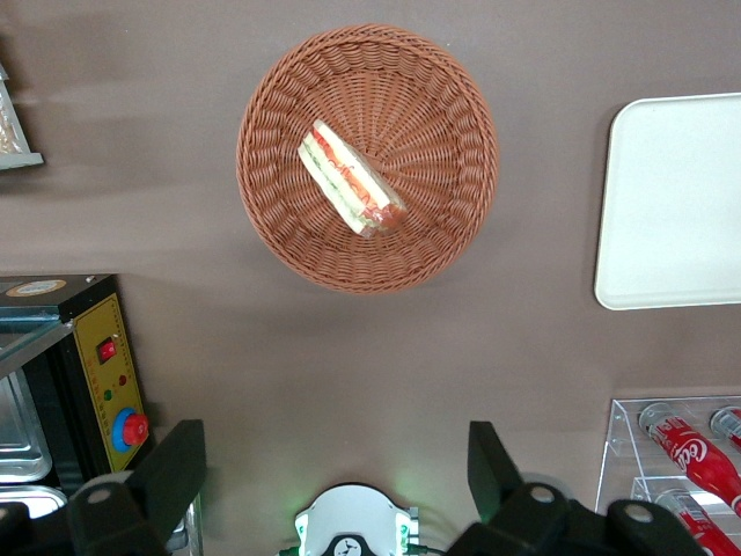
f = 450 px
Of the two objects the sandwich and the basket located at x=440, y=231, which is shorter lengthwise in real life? sandwich
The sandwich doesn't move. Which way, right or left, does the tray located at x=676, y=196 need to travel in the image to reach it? left
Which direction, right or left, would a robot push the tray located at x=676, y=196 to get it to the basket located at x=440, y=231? left
